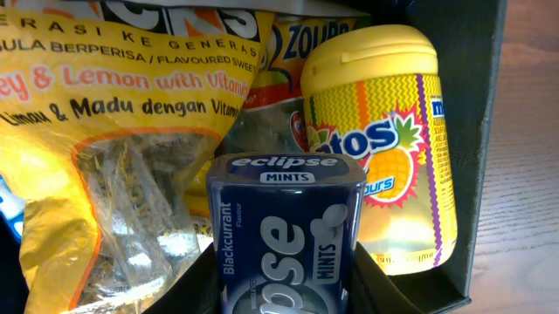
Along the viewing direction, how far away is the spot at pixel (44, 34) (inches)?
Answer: 2.7
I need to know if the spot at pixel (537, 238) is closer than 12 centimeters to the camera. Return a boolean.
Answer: false
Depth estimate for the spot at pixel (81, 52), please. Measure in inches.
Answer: 2.8
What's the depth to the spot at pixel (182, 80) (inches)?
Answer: 3.3
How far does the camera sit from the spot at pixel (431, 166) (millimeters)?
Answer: 100
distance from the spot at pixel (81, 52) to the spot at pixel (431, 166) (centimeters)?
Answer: 11.2
